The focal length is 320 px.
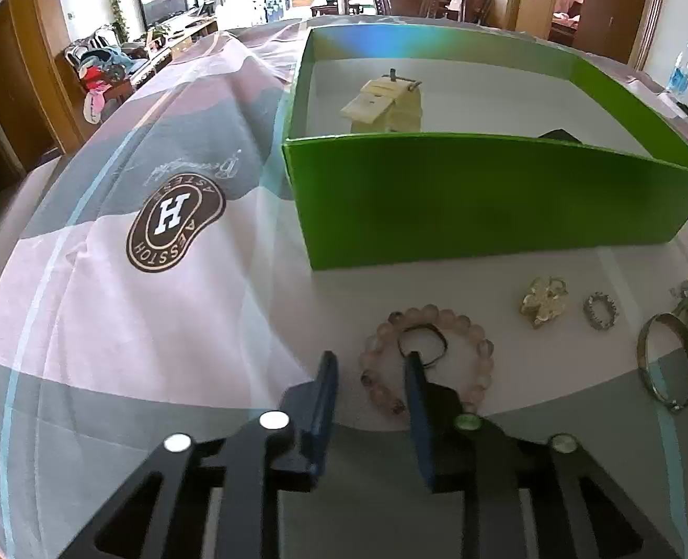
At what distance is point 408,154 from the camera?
4.04 inches

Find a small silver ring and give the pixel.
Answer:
(602,310)

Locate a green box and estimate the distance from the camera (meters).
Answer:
[473,204], 0.124 meters

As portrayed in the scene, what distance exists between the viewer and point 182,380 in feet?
0.424

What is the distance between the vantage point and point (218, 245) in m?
0.168

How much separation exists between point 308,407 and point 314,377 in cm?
4.1

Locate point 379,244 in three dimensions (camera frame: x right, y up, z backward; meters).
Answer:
(0.016, 0.016, -0.143)

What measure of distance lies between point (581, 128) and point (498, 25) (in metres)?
2.270

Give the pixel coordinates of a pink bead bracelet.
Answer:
(473, 334)

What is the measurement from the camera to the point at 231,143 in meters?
0.231

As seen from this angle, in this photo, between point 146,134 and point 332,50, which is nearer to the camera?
point 332,50

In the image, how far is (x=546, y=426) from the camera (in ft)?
0.349

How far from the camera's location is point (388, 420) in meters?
0.116

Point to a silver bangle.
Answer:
[669, 360]

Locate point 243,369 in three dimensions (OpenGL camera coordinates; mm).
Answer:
(-44, -39, -131)

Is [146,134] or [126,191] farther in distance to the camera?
[146,134]

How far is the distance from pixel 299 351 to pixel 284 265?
4.6 centimetres

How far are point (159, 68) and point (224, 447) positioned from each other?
11.909 ft

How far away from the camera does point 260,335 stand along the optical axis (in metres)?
0.139

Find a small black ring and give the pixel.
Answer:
[443, 340]

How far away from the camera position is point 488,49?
0.722 ft

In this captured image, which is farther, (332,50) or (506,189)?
(332,50)
